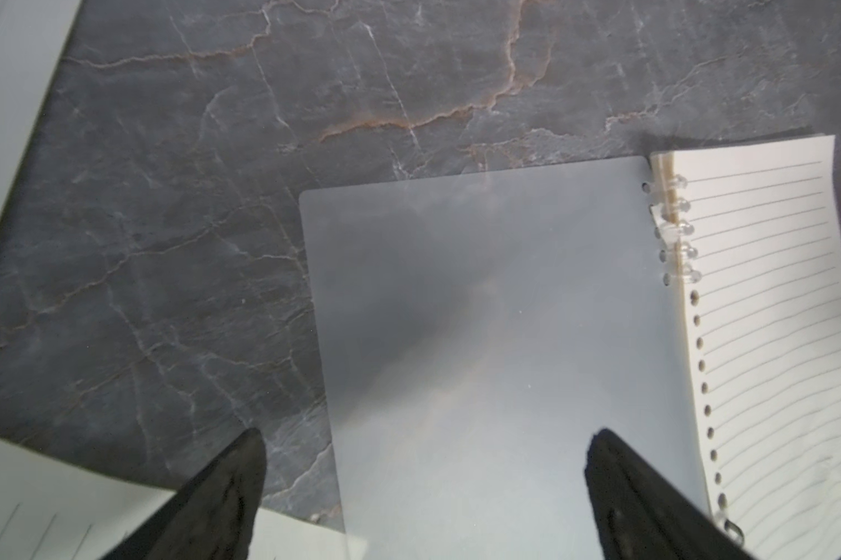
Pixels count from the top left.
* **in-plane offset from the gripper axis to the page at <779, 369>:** 18.0 cm right, then 5.8 cm down
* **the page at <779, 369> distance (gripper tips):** 20.5 cm
